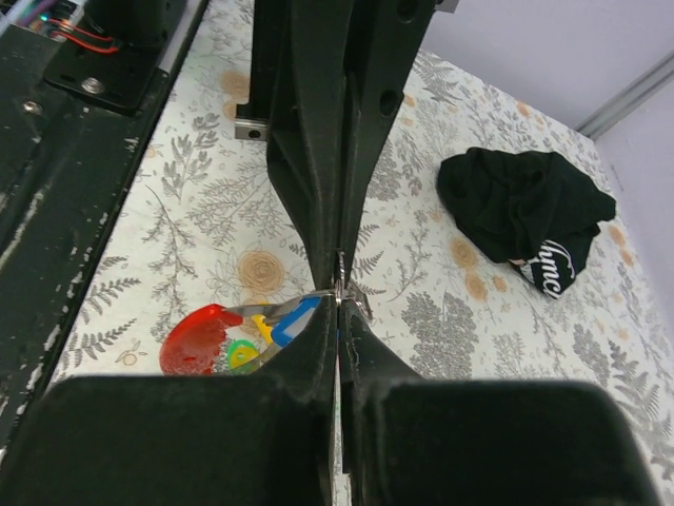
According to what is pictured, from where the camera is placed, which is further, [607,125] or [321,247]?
[607,125]

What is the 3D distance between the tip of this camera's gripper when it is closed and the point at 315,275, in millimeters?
31

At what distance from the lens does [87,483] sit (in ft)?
0.10

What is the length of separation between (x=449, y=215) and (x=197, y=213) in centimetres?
28.4

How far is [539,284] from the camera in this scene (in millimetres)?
475

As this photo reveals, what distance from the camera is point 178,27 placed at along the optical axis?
0.42 metres

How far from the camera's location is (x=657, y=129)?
70.0 cm

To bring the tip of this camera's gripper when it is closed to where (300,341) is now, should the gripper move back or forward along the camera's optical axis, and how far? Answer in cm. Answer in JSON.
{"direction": "back", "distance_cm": 4.7}

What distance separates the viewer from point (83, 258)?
28.2cm

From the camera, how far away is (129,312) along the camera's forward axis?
10.99 inches

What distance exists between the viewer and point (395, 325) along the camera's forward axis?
1.230 ft

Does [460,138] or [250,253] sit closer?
[250,253]

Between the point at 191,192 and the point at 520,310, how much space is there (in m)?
0.37

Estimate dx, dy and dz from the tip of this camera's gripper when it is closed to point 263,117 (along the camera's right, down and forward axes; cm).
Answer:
(-3.8, -8.8, 5.5)

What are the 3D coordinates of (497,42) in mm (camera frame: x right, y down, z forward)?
(263, -361, 686)

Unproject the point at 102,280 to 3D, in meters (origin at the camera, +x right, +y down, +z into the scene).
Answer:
(-0.163, 0.016, 0.281)

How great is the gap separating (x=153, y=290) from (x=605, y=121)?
2.817ft

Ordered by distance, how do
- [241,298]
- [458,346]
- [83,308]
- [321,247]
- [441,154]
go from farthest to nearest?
[441,154] > [458,346] > [241,298] > [83,308] > [321,247]

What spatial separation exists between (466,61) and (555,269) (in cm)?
43.6

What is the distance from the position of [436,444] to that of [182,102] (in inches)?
16.35

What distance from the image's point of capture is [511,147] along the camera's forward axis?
62.7 cm

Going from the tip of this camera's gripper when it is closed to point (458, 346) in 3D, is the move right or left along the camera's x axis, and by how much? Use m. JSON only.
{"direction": "right", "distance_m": 0.114}

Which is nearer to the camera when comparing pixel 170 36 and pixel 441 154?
pixel 170 36

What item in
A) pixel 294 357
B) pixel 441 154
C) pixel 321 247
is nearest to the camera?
pixel 294 357

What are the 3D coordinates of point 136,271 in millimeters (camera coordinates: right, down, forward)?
(-146, 10, 294)

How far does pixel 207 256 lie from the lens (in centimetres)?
32.4

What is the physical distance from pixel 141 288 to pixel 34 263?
67mm
